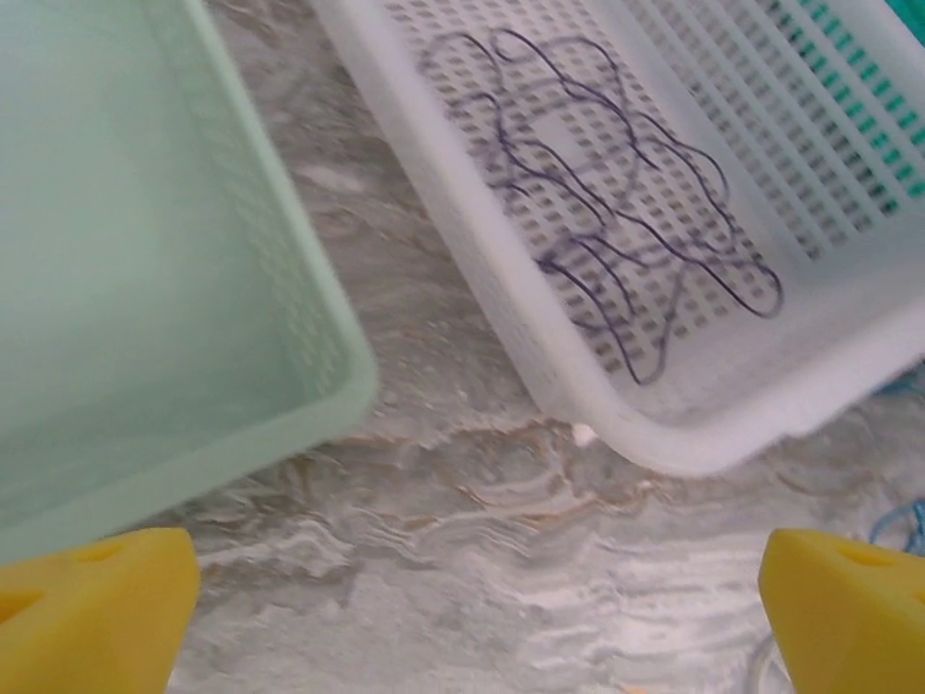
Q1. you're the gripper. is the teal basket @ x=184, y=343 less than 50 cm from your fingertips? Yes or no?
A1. Yes

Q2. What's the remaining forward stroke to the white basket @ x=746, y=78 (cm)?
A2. Around 29.5 cm

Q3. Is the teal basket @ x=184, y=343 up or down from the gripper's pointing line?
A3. Down

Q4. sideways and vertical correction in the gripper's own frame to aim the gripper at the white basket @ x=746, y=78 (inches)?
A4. Right by 6.1 in, up by 2.8 in

